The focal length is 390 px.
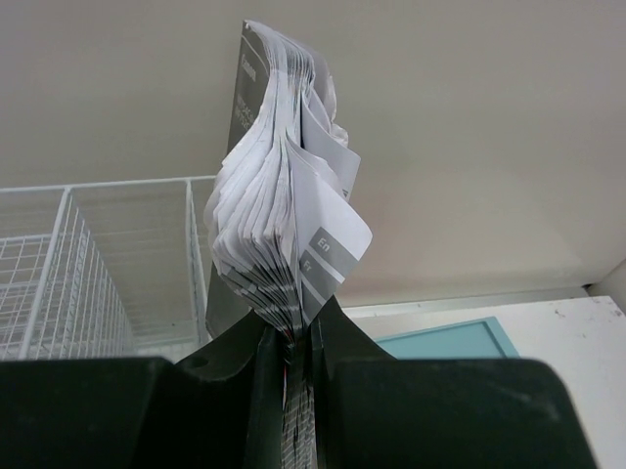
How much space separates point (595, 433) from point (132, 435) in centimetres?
58.9

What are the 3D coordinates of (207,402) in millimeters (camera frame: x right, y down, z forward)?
(-11, 17, 39)

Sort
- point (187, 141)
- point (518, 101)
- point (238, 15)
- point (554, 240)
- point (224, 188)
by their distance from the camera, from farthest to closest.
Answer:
point (554, 240)
point (518, 101)
point (187, 141)
point (238, 15)
point (224, 188)

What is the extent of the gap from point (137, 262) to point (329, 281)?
0.33 m

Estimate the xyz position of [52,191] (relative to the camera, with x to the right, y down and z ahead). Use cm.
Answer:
(-20.5, -3.6, 29.9)

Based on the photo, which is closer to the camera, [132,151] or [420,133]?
[132,151]

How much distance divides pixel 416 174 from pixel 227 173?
0.32 m

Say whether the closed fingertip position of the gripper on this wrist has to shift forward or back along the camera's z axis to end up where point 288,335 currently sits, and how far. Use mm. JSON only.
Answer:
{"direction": "back", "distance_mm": 56}

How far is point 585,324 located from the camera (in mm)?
564

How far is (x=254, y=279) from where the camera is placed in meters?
0.09

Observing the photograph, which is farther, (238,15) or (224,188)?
(238,15)

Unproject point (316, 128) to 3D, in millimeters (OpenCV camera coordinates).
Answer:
(0, -30, 107)

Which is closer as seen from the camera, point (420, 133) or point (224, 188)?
point (224, 188)

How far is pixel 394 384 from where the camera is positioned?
3.2cm

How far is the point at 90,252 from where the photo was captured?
326 mm

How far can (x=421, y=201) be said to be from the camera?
1.366 feet

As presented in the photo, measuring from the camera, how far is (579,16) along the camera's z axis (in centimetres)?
29.0

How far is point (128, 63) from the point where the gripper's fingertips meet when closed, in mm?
211

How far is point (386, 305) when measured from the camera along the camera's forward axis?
1.843 feet

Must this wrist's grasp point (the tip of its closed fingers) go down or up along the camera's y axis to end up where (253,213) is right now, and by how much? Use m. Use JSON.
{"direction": "up", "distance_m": 0.025}

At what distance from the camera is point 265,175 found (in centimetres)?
9.5

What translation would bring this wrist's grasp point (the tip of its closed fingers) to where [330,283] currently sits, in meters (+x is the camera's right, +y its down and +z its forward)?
(0.009, -0.008, -0.053)

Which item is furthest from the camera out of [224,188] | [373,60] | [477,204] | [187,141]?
[477,204]

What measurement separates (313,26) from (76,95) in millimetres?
171

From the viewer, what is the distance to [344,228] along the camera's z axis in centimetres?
9.5

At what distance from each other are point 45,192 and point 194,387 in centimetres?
33.6

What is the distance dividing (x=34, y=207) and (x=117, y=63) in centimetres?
14.3
